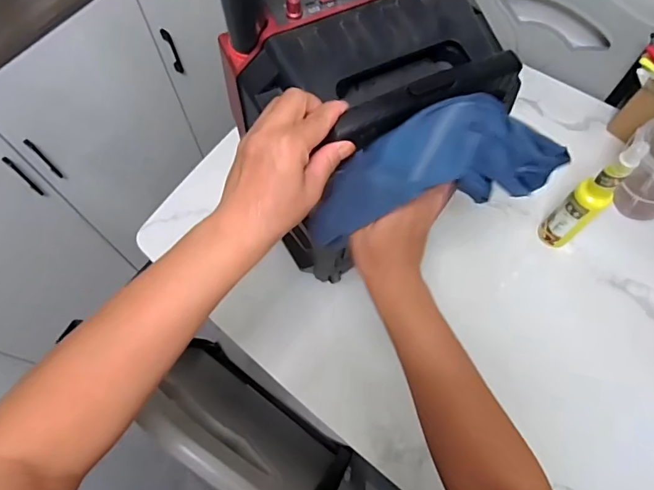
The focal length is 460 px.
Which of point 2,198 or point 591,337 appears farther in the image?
point 2,198

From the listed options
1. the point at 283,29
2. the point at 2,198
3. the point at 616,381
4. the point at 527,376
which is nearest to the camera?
the point at 283,29

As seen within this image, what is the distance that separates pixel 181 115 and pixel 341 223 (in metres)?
0.929

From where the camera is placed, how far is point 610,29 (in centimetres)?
86.8

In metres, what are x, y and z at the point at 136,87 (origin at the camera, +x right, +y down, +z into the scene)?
(-0.438, -0.362, 1.062)

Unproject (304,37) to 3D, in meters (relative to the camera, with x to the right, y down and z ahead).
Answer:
(-0.020, -0.184, 0.410)

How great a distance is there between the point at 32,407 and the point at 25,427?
0.013m

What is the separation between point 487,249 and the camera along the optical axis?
2.811 feet

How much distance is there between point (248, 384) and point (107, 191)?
1.949ft

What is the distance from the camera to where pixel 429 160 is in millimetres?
382

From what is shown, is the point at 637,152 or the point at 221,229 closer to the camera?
the point at 221,229

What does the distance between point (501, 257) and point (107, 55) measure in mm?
900

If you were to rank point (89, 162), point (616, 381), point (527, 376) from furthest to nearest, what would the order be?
point (89, 162), point (527, 376), point (616, 381)

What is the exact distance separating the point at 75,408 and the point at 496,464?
1.010ft

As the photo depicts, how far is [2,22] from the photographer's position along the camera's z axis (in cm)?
83.1

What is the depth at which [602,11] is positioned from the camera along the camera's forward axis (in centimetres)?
86.7

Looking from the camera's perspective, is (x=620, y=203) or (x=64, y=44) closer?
(x=620, y=203)

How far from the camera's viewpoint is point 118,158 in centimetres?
111.7

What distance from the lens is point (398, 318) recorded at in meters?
0.408

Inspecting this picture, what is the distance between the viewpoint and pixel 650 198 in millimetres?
755

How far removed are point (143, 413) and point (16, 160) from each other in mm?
690

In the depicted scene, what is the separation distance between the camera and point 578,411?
765 millimetres

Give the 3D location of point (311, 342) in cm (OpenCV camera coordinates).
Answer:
(-2.8, 17.5, 81.4)
